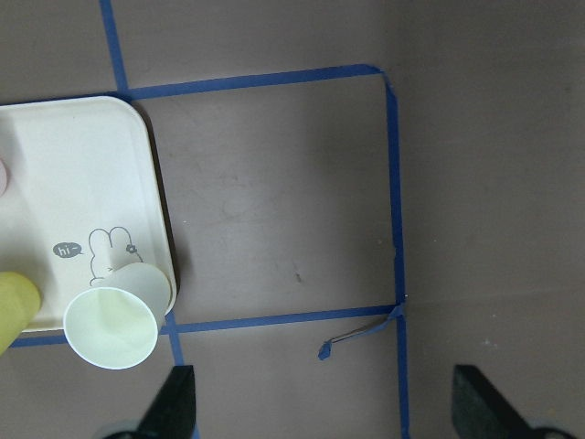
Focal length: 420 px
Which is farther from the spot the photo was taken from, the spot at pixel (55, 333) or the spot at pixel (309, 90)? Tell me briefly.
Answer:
The spot at pixel (55, 333), it's more distant.
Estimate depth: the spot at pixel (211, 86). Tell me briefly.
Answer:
It's about 380 mm away.
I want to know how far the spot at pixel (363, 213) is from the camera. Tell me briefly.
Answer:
The depth is 413 mm.
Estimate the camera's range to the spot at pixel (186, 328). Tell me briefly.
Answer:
Roughly 446 mm.
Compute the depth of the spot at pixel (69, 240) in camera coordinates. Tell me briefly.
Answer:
Its depth is about 418 mm.
